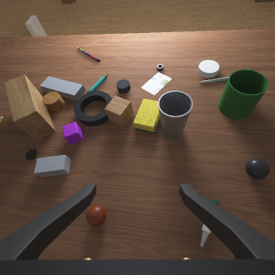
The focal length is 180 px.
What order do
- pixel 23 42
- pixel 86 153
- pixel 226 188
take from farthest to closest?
pixel 23 42 > pixel 86 153 > pixel 226 188

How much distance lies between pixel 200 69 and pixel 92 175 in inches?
17.05

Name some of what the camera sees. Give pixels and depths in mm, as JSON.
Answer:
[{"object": "block", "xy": [52, 165], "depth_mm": 423}, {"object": "cup", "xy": [174, 107], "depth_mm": 434}, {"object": "cube", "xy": [119, 110], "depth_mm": 457}, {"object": "ball", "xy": [96, 216], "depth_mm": 345}, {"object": "sponge", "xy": [147, 116], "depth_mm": 464}]

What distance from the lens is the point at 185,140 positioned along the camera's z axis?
0.448 meters

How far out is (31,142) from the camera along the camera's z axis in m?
0.501

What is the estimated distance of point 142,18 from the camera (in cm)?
227.2

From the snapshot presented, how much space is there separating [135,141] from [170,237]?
227 mm

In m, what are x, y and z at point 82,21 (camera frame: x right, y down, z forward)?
(-0.723, -1.540, 2.416)

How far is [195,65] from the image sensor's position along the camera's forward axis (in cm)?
58.2

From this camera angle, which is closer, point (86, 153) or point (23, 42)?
point (86, 153)

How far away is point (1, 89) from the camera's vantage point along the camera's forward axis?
2.081 feet

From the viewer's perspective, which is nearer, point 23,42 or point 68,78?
point 68,78

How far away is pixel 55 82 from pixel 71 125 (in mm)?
207

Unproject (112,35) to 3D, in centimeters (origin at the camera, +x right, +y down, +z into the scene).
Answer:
(-9.8, -40.8, 72.7)

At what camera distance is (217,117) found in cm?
47.0

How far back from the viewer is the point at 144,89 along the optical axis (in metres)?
0.554

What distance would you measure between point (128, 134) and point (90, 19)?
2551mm

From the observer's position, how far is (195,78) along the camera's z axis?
0.553m
